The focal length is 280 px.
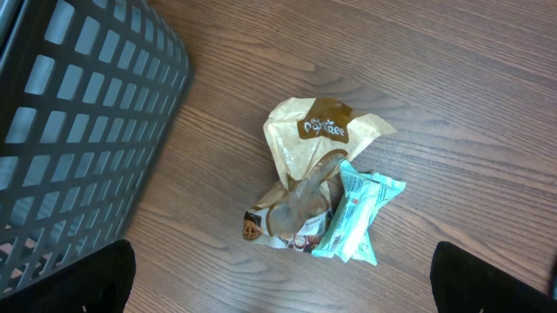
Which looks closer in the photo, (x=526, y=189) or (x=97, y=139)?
(x=97, y=139)

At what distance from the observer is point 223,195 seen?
0.409 m

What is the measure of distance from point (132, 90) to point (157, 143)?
119 mm

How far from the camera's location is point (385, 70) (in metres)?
0.369

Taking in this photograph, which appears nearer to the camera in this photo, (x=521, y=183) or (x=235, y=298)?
(x=521, y=183)

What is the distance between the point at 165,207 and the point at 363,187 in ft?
0.942

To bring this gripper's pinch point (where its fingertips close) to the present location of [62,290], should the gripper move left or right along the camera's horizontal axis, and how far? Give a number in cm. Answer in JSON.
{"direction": "left", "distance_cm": 5.0}

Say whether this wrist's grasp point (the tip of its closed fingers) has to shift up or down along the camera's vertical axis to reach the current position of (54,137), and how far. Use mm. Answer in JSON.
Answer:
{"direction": "up", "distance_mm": 49}

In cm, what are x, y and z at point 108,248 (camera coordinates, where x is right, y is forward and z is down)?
(-5.1, 8.4, 2.7)

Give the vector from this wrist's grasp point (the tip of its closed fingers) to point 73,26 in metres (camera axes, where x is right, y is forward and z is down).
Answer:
(-0.135, 0.089, -0.121)

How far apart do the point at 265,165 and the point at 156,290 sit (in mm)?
260

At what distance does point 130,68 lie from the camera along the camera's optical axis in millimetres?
255

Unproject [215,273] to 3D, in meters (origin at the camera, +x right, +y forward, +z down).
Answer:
(-0.095, 0.415, 0.170)

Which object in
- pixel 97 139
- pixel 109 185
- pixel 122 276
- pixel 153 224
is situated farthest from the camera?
pixel 153 224

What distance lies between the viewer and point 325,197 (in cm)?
36.4

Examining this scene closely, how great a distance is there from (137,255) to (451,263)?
46.2 cm

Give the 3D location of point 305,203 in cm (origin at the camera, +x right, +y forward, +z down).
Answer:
(2.9, 32.2, 5.2)

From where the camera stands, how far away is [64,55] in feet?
0.615

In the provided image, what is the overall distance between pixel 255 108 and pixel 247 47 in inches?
3.42

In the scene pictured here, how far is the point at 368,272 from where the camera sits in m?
0.380

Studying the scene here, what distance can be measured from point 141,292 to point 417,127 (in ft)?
1.544

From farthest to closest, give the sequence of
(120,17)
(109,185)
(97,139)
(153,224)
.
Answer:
(153,224)
(109,185)
(97,139)
(120,17)

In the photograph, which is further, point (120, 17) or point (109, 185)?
point (109, 185)

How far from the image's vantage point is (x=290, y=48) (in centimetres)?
38.8

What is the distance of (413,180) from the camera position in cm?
36.7

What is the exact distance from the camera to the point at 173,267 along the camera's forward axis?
1.396ft

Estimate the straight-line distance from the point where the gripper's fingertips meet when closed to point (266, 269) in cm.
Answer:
33.2
